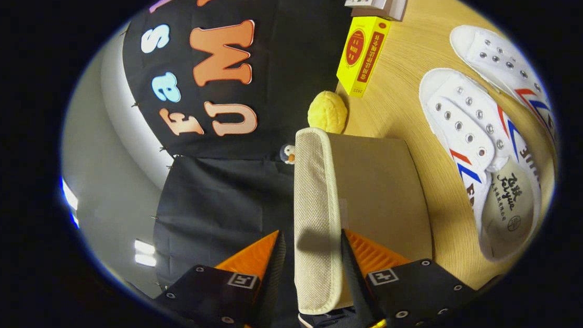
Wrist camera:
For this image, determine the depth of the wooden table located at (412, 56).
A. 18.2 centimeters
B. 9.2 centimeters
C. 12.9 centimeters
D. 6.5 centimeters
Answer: A
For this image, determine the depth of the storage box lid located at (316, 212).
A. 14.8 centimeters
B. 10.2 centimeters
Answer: A
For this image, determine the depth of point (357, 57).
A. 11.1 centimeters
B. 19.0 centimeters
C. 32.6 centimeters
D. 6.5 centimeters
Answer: C
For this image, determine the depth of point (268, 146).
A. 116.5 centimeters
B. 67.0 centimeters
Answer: A
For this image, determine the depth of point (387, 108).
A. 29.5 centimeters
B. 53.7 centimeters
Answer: A
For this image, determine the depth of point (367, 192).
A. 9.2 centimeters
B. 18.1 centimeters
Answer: B
